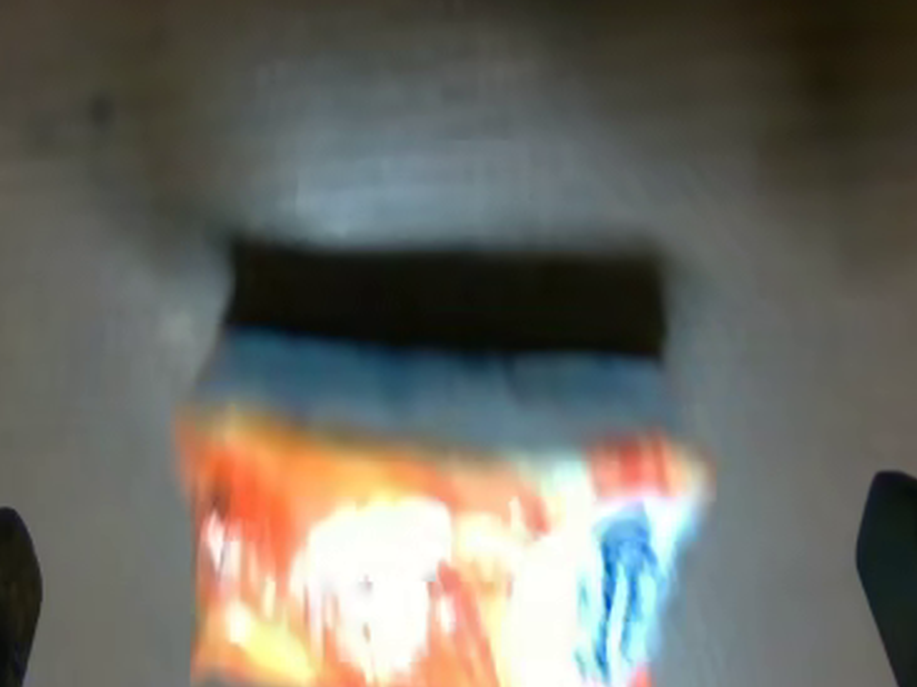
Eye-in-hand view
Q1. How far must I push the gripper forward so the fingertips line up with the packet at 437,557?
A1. about 11 millimeters

